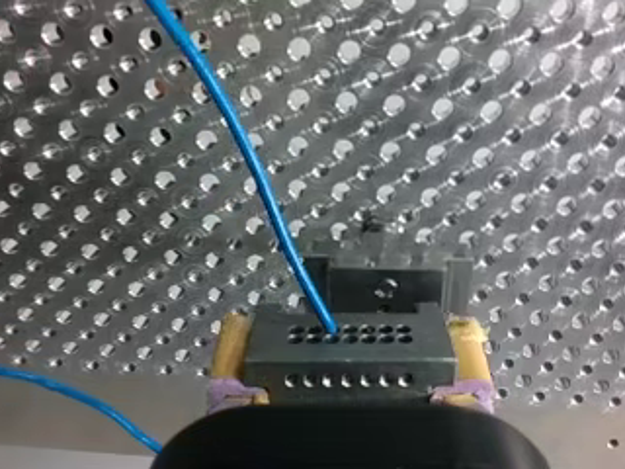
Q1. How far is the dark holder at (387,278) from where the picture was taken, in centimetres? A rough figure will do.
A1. ~14 cm

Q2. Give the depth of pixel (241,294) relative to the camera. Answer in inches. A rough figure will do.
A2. ~11 in

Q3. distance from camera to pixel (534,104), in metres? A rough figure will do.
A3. ~0.24 m

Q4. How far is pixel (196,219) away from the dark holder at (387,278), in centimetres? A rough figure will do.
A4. ~16 cm

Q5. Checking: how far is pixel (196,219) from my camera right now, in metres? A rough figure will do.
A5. ~0.28 m

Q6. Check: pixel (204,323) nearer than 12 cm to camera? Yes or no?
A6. no

